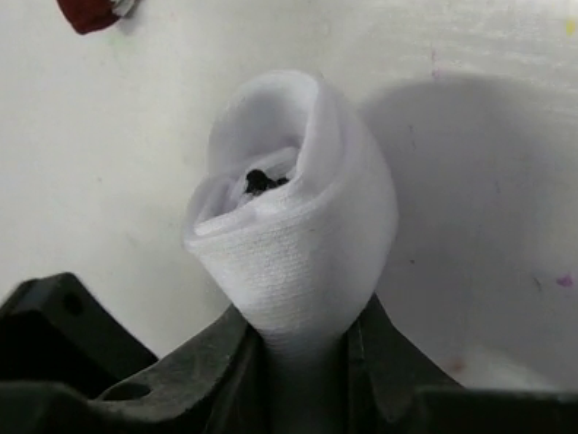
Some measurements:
Query: Say which is more distant from the camera: the spot at pixel (105, 124) or the spot at pixel (523, 15).
Result: the spot at pixel (105, 124)
Query: So which is further, the spot at pixel (257, 354) or the spot at pixel (62, 252)?
Result: The spot at pixel (62, 252) is the farther one.
Query: Taking depth into account, what's the distance between the spot at pixel (62, 252) and the spot at pixel (105, 124)?
Result: Best guess: 10.8 centimetres.
Query: Nearer to camera: the spot at pixel (342, 183), or the spot at pixel (454, 363)?
Result: The spot at pixel (342, 183) is closer.
Query: How far away from the viewer does the spot at pixel (151, 62) sit?
Result: Depth: 21.4 centimetres.
Query: So how far is the spot at pixel (257, 354) from the spot at pixel (151, 62)?
Result: About 15.2 centimetres, straight-line.
